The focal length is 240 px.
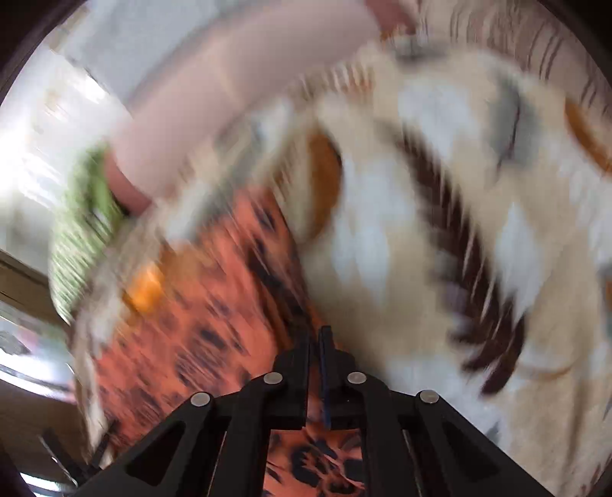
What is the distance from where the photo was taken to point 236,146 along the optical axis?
0.28 m

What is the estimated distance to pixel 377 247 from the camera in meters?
0.14

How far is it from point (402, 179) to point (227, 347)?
175 millimetres

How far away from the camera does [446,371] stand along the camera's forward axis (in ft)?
0.31

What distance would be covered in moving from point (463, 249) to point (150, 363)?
295 mm

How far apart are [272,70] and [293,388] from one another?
1.462 feet

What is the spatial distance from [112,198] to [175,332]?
1.536ft

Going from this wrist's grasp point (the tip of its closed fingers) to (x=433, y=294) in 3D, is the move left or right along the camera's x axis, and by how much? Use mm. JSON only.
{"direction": "right", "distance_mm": 65}

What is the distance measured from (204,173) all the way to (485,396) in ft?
1.27

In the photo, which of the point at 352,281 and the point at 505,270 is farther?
the point at 352,281

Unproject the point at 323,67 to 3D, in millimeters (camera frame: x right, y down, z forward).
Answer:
(23, -329, 279)

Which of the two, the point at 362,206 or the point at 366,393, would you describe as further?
the point at 362,206

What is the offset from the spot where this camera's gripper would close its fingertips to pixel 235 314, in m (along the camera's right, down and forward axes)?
(-0.056, -0.003, 0.038)

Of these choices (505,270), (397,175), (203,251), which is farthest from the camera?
(203,251)

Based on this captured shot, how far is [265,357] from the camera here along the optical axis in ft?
0.46

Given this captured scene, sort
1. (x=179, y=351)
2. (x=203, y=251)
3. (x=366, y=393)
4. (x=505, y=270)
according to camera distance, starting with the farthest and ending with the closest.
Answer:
(x=203, y=251) > (x=179, y=351) > (x=505, y=270) > (x=366, y=393)

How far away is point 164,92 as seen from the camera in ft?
0.94

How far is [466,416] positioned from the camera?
0.08 metres

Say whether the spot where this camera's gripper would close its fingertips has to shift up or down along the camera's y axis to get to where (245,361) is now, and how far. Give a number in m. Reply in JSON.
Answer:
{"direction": "down", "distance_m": 0.027}

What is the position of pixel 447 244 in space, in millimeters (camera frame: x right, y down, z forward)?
(79, -14, 118)

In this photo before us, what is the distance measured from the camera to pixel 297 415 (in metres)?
0.07

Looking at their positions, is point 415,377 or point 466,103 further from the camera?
point 466,103

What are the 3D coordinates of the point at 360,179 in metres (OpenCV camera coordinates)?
(0.039, -0.067, 0.165)

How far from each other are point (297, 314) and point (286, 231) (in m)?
0.06

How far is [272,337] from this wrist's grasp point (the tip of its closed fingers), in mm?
28

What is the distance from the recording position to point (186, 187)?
0.32m

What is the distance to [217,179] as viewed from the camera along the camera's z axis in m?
0.27
